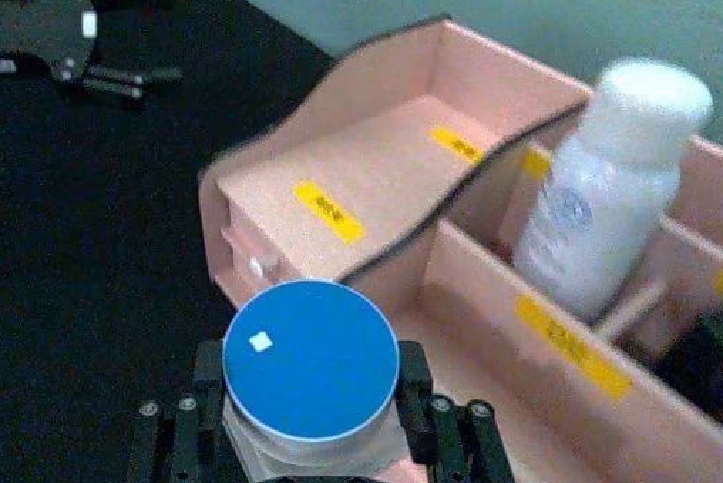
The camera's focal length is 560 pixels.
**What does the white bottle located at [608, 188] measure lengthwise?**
approx. 10.2 cm

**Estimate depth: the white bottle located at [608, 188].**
approx. 20.2 cm

